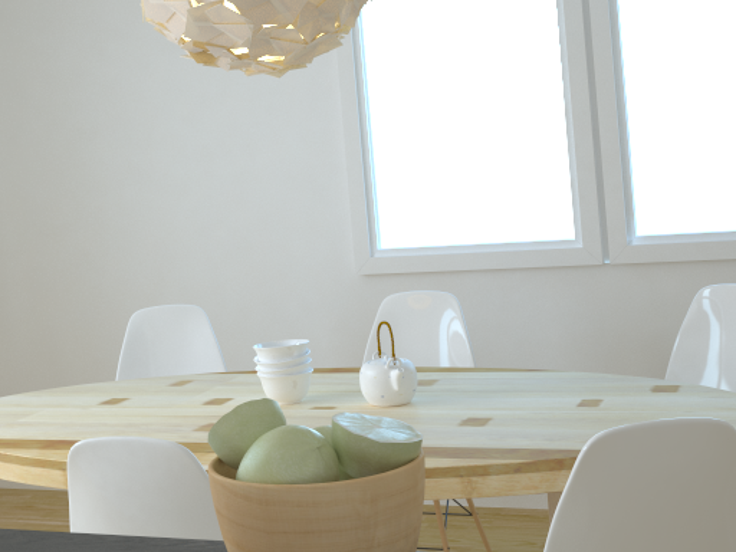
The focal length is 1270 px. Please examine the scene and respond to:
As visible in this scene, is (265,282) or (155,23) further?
(265,282)

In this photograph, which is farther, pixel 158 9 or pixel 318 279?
pixel 318 279

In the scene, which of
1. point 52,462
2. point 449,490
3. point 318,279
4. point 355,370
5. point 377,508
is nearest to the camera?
point 377,508

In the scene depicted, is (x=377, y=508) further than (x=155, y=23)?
No

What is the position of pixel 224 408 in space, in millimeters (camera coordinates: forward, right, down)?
(3371, -379, 351)

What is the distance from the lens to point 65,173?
5362 mm

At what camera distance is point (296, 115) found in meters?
4.99

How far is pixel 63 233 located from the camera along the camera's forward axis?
540cm

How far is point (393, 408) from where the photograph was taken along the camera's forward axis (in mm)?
3231

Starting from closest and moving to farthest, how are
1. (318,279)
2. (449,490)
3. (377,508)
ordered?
(377,508), (449,490), (318,279)

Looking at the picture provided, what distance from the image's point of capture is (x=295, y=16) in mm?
2940

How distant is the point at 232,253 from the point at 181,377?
130 centimetres

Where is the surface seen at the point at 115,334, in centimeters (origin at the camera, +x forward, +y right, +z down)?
(537, -107, 25)

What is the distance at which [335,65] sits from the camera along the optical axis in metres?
4.91

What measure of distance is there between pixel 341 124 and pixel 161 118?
0.79 m

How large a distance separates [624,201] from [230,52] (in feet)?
6.61

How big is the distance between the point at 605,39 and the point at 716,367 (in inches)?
51.4

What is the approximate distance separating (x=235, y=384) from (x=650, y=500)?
1774 millimetres

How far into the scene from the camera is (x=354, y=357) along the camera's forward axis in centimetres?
503

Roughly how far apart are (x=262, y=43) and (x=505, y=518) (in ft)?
7.86

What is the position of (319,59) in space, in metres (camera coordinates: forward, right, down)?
(4.93, -0.19, -0.84)

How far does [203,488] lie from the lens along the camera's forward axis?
7.42 feet

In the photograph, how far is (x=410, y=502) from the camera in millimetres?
1171
